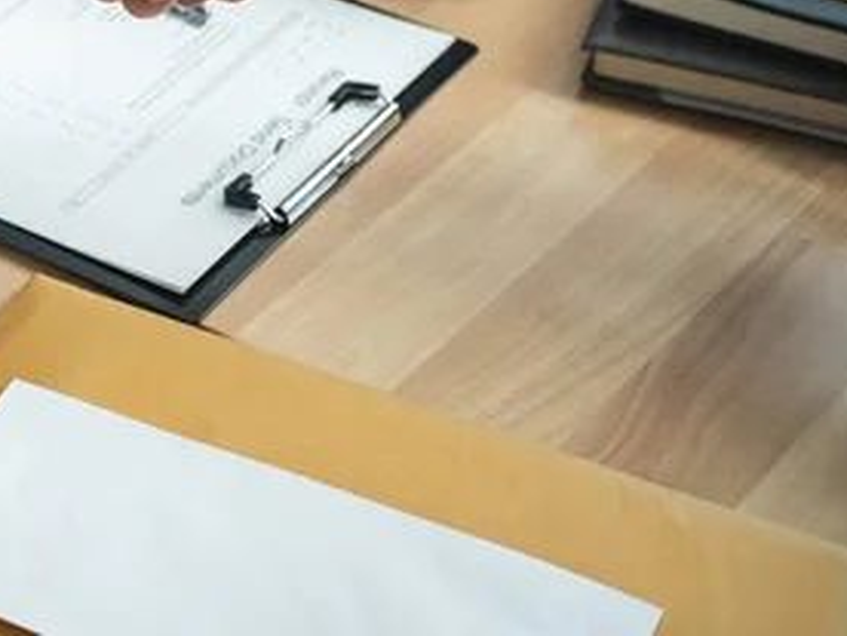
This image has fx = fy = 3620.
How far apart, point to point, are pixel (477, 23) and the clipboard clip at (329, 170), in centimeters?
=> 14.6 centimeters
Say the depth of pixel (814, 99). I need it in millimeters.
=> 1478 millimeters
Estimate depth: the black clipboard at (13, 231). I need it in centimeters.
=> 143.1 centimeters
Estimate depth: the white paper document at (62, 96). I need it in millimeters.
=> 1514 millimeters
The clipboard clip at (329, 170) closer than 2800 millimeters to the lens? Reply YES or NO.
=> YES
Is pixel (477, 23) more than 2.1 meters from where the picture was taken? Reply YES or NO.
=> NO
